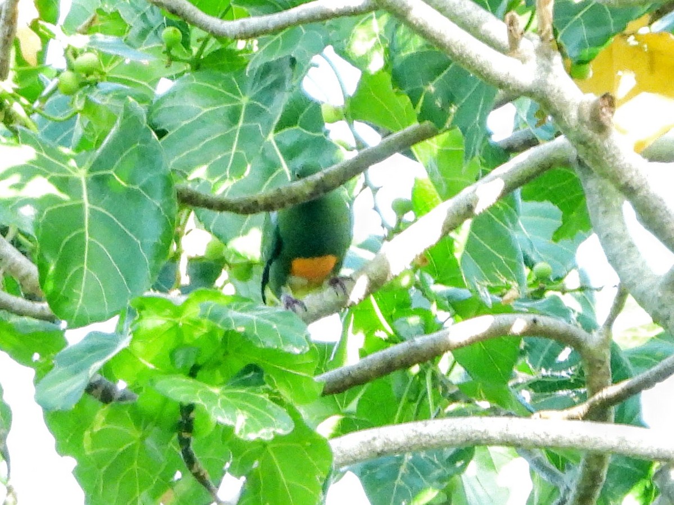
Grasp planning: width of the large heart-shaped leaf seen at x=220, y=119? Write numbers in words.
thirteen centimetres
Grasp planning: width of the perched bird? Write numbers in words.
ten centimetres
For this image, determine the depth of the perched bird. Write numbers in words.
one hundred fifty-five centimetres
